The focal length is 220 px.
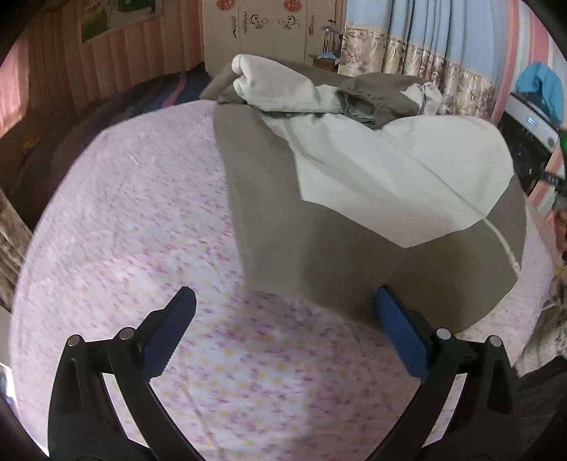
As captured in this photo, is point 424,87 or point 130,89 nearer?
point 424,87

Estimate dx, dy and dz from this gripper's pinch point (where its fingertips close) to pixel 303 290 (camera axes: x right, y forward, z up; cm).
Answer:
(1.2, 0.1, -0.4)

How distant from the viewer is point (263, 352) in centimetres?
12.3

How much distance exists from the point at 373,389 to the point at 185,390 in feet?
0.401

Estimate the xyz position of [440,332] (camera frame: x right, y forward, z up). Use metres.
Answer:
(0.061, 0.061, -0.041)

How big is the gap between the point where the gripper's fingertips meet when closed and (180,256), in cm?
11.1

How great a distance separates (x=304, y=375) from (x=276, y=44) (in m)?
2.848

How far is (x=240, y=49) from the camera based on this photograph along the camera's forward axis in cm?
185.0

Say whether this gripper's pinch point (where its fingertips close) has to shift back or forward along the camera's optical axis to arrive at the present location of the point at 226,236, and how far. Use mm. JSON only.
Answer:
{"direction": "forward", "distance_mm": 74}

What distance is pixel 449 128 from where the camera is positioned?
27.6cm

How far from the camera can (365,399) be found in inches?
3.96

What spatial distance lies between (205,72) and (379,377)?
108.61 inches

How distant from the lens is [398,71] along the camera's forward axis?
0.556 meters

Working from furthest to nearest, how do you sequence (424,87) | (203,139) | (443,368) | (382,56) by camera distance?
(382,56)
(424,87)
(203,139)
(443,368)

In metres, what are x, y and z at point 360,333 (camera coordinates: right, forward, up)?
(0.053, 0.131, -0.073)

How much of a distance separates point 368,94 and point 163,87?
2.107 meters

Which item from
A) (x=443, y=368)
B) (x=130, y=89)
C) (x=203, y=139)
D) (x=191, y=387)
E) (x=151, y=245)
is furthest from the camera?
(x=130, y=89)

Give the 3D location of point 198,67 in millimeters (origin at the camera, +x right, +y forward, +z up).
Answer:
(-1134, 2164, 2114)

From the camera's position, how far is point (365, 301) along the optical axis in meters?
0.120

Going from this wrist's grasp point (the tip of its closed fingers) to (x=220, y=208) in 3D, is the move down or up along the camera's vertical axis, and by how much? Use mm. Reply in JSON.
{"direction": "up", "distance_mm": 55}

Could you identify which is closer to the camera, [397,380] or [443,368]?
[443,368]

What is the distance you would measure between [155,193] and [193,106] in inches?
14.21

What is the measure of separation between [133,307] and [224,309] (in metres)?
0.080

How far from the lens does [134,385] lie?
0.039m

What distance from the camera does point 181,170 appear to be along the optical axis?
277 millimetres

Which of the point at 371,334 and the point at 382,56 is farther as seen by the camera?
the point at 382,56

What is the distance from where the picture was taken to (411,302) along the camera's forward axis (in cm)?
11.5
